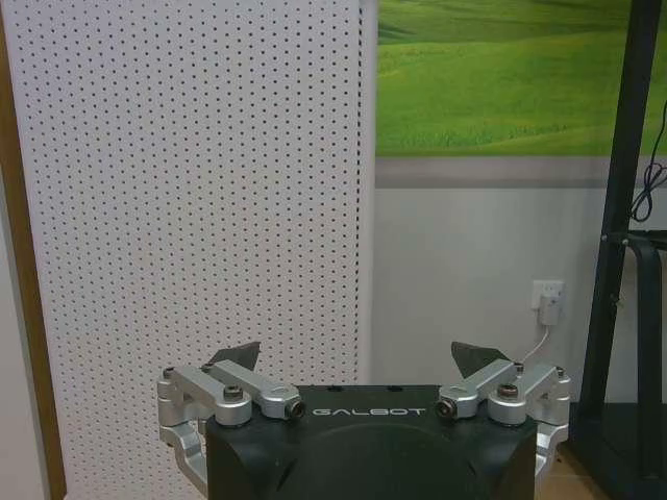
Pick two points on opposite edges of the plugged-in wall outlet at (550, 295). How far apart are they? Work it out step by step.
Real size ~ 8.1 cm
Edge pixels: (532, 295), (562, 295)
Size in the image = 562 - 532 = 30 px
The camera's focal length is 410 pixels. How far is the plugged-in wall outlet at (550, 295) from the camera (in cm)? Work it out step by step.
Distance = focal length * real size / size in the image = 410 * 8.1 / 30 = 110.7 cm
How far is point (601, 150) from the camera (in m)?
1.077
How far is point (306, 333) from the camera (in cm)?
66.1
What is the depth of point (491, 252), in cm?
114.8
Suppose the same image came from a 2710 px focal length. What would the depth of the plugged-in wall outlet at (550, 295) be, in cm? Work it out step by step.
Distance = focal length * real size / size in the image = 2710 * 8.1 / 30 = 731.7 cm
